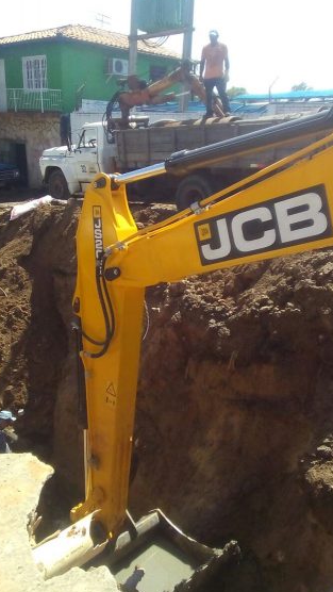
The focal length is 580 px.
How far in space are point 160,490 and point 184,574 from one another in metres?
1.74

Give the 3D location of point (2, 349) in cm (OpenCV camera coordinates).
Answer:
(-263, 86, 935)

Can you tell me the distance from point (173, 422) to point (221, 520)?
4.68 ft

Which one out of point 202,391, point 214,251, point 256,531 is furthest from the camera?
point 202,391

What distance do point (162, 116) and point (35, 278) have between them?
29.7ft

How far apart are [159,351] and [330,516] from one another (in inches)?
121

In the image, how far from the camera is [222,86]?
37.0 feet

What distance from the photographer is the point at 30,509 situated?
12.3 ft

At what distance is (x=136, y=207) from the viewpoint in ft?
34.2

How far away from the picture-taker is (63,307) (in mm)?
9855

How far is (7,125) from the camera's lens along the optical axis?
2482 cm

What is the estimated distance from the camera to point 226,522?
18.7 feet

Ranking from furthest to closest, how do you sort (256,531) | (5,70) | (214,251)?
1. (5,70)
2. (256,531)
3. (214,251)

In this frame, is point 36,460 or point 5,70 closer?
point 36,460

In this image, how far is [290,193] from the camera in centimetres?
329

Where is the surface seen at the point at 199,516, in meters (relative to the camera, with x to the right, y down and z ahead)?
(0.33, 2.22, 5.88)

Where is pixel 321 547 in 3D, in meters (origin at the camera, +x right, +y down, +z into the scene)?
(1.26, 2.04, 4.75)

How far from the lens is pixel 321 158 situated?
3167 millimetres

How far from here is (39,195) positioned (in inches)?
850

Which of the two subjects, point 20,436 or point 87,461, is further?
point 20,436

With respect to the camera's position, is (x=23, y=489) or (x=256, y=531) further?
(x=256, y=531)

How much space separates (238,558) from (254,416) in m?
1.39

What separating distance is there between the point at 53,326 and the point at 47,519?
341cm
